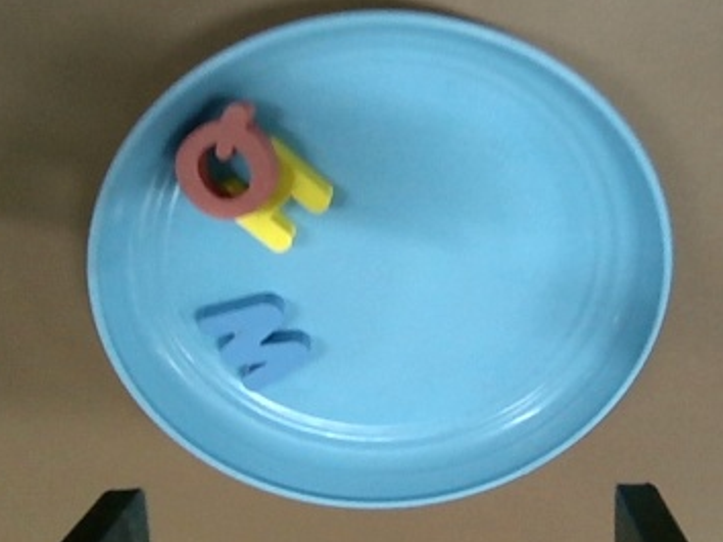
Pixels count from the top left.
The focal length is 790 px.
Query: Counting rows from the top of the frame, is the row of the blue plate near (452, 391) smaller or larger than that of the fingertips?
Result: Smaller
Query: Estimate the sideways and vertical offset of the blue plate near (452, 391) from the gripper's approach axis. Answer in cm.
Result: Right by 2 centimeters and down by 3 centimeters
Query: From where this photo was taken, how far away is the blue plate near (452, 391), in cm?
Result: 31 centimeters
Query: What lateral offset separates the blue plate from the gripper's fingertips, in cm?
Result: Right by 2 centimeters
